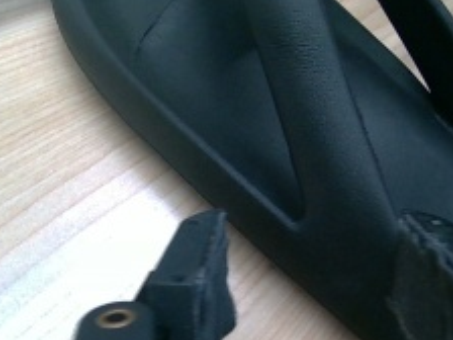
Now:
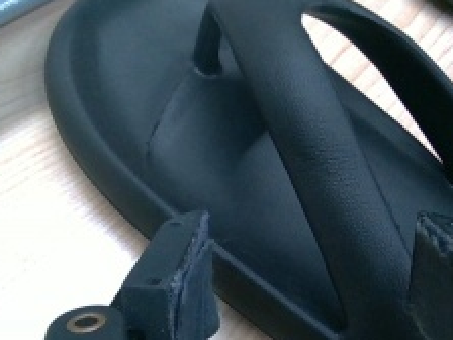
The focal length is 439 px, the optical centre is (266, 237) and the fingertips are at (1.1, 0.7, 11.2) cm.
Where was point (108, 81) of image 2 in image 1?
out of view
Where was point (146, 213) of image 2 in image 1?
[131, 102]
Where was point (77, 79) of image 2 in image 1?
out of view
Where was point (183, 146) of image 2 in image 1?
[174, 48]
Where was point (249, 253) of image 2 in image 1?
[224, 145]
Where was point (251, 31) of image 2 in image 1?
out of view
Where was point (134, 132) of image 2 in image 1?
[128, 30]
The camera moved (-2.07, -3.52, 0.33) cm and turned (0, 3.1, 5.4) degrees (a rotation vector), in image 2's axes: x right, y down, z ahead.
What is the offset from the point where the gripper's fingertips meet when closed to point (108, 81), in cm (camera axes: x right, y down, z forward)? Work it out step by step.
Same point in image 1: out of view, so can't triangulate
Depth by eye: about 16.8 cm
Right of the camera = (x - centre x) * depth / focal length = (108 - 266) * 16.8 / 439 = -6.0 cm
Down from the camera = (y - centre y) * depth / focal length = (81 - 237) * 16.8 / 439 = -6.0 cm
From the fingertips = (right, down, depth) - fingertips = (-6.0, -6.0, 16.8) - (1.1, 0.7, 11.2) = (-7.1, -6.7, 5.6) cm
Is that point where the fingertips would close? no
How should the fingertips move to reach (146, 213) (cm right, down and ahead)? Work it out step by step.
Same point in image 1: (131, 102)
Lens distortion: small
With the camera's turn undone = (131, 102) rotated by (0, -3.1, -5.4) degrees = (92, 114)
Shift in y = 114 - 213 = -99 px
Pixels from centre = 114 - 237 = -123 px
Depth = (focal length * move down - pixels from centre * move ahead) / shift = (439 * (-3.52) - (-123) * 0.33) / (-99) = (-1545.28 - (-40.59)) / (-99) = -1504.69 / (-99) = 15.2 cm
Right of the camera = (x - centre x) * depth / focal length = (146 - 266) * 15.2 / 439 = -4.2 cm
Down from the camera = (y - centre y) * depth / focal length = (213 - 237) * 15.2 / 439 = -0.8 cm
From the fingertips = (right, down, depth) - fingertips = (-4.2, -0.8, 15.2) - (1.1, 0.7, 11.2) = (-5.3, -1.5, 4.0) cm
Is that point where the fingertips would close? no
